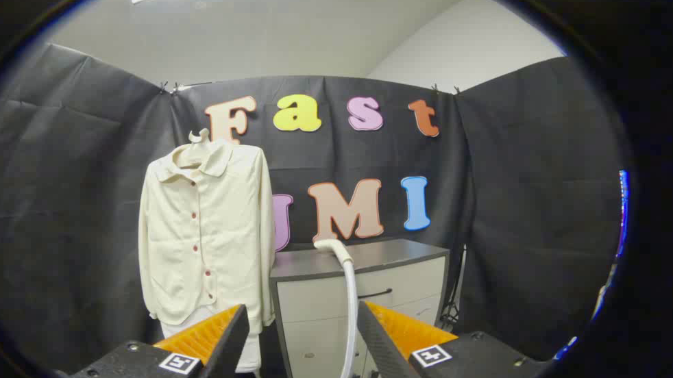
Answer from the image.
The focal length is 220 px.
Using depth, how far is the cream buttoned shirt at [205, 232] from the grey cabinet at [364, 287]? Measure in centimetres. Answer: 45.4 centimetres
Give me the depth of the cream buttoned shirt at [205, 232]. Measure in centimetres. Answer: 50.4 centimetres
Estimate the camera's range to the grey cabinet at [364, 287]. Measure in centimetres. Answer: 51.0 centimetres
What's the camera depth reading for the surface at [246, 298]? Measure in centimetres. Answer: 47.3 centimetres
